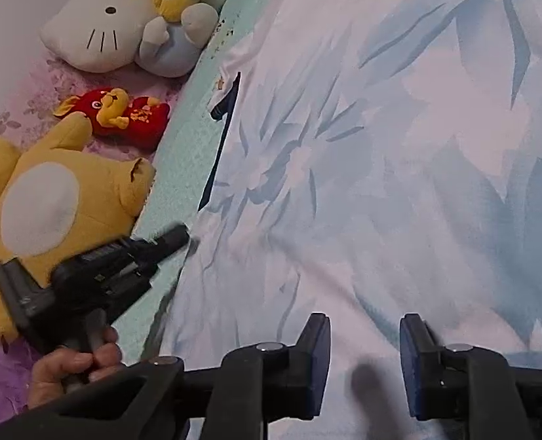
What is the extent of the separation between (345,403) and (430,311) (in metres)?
0.05

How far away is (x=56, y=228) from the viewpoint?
0.99 m

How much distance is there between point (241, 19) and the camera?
962 mm

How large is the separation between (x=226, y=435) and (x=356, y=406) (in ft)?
0.34

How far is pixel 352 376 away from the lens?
0.555ft

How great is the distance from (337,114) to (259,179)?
0.371ft

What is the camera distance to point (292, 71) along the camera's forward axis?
0.42 metres

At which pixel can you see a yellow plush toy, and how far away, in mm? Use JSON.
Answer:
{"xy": [35, 201], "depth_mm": 1011}

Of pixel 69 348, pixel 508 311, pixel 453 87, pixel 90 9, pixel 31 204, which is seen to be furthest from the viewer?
pixel 90 9

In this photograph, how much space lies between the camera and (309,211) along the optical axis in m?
0.26

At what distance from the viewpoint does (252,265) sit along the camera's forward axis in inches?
12.21

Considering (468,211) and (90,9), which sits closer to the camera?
(468,211)

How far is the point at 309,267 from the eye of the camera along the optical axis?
0.764ft

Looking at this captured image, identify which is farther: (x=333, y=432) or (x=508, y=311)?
(x=333, y=432)

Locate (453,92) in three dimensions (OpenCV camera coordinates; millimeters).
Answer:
(71, -51, 179)

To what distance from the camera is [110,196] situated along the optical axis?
1.07m

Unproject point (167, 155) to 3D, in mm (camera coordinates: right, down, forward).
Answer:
(-234, -141, 1074)

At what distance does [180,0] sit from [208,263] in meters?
1.25
